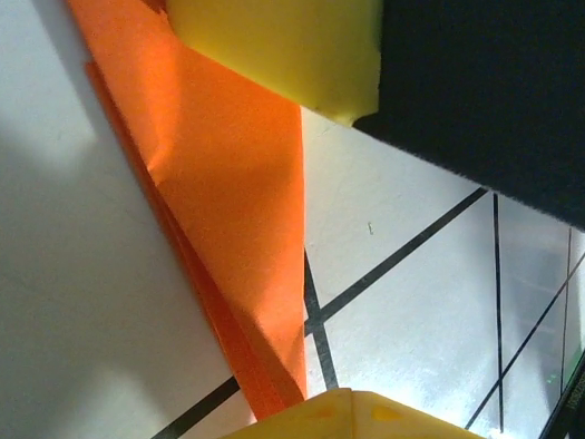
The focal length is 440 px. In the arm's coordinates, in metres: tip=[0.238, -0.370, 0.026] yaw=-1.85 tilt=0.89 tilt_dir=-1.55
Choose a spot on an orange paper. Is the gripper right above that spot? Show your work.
Orange paper: pixel (212, 143)
Going straight down, the gripper lands at: (304, 391)
Error right in the image ≈ -0.020 m
Error up in the image ≈ 0.056 m
Image right, in the arm's axes = (cos(yaw), sin(yaw)) = (cos(-1.85), sin(-1.85)) = (-0.276, -0.961)
Image up, in the arm's axes = (-sin(yaw), cos(yaw)) = (0.961, -0.276)
Move = error right × image right + error up × image up = -0.020 × (-0.276, -0.961) + 0.056 × (0.961, -0.276) = (0.059, 0.004) m
New position = tip + move = (0.238, -0.370) + (0.059, 0.004) = (0.297, -0.366) m
Distance to move = √(0.059² + 0.004²) = 0.059 m
Lined up (within 0.02 m)? 0.059 ≥ 0.02, so no
